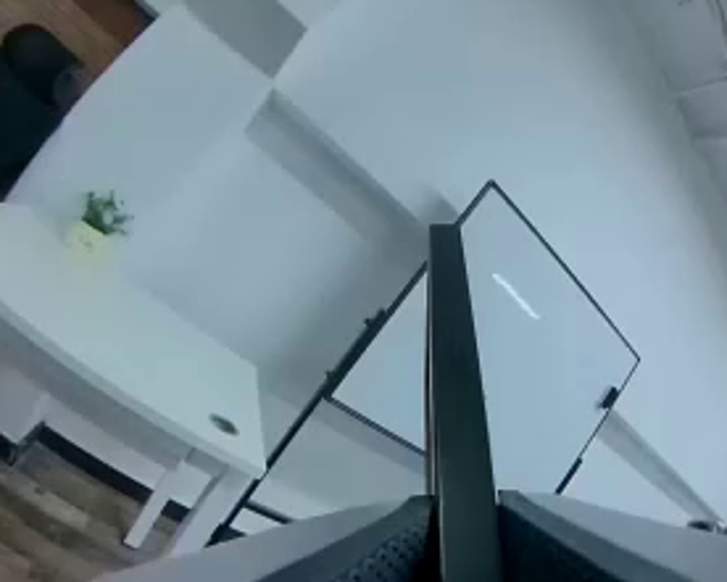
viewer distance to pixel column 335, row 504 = 5.0 ft
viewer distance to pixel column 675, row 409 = 6.2 ft
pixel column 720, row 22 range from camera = 3.7 ft
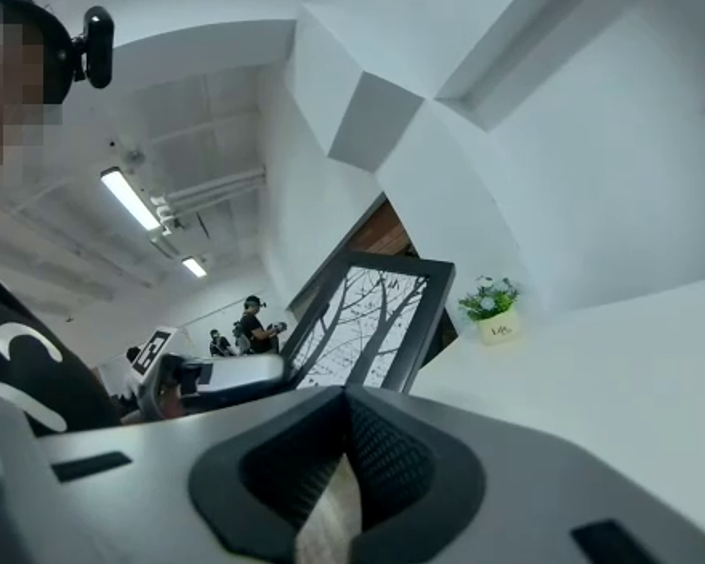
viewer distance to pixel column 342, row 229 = 5.0 ft
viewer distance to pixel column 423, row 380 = 2.0 ft
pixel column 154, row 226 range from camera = 7.7 ft
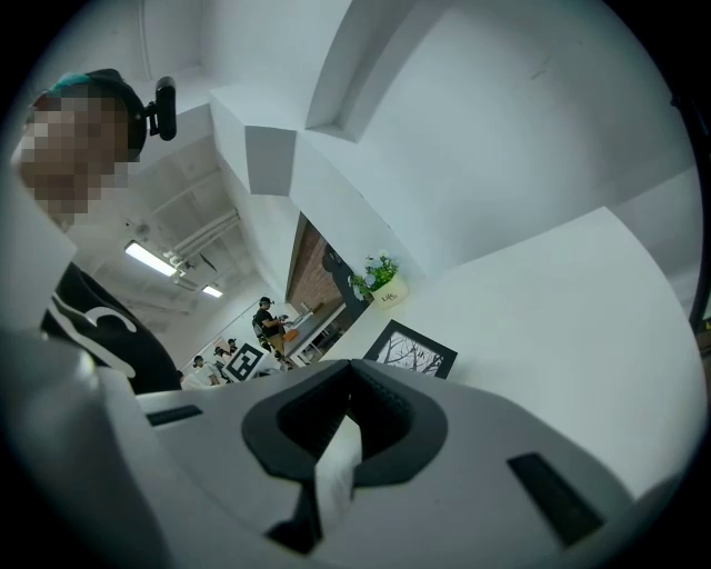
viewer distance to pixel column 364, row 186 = 1.7 ft
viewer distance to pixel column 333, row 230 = 2.4 ft
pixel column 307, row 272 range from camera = 6.6 ft
